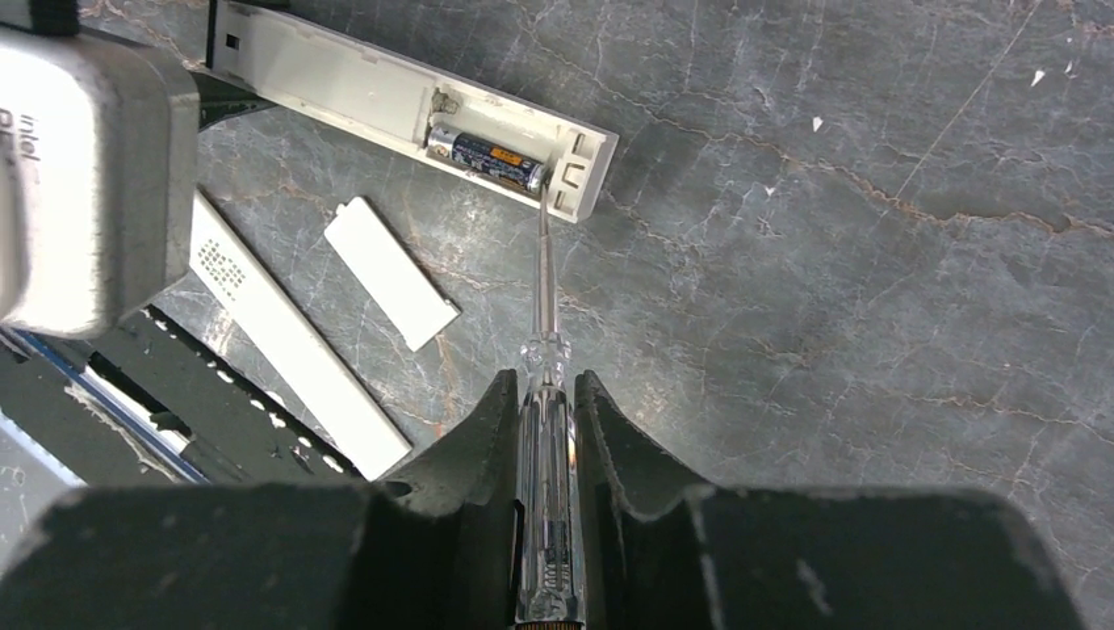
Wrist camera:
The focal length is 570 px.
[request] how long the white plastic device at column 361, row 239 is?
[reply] It's about 0.063m long.
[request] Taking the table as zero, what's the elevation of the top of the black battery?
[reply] Its top is 0.023m up.
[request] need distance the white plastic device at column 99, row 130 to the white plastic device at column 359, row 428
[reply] Roughly 0.192m in a straight line.
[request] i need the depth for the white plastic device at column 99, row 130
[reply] It's roughly 0.072m from the lens.
